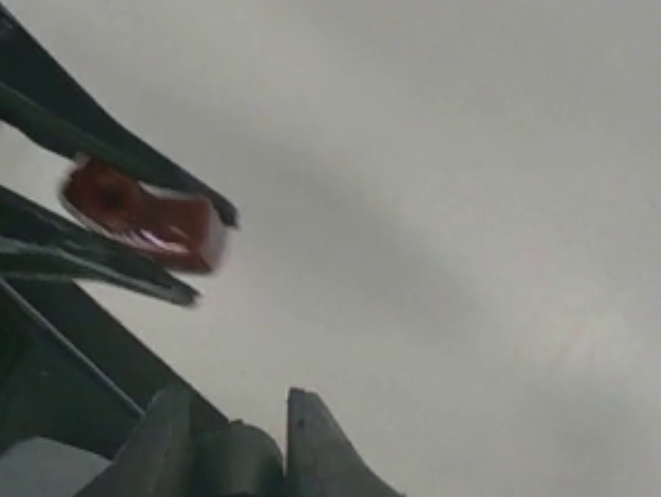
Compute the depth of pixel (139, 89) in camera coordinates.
57.2 cm

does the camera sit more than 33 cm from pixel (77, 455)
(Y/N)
Y

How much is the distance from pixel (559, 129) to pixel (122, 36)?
27.4 cm

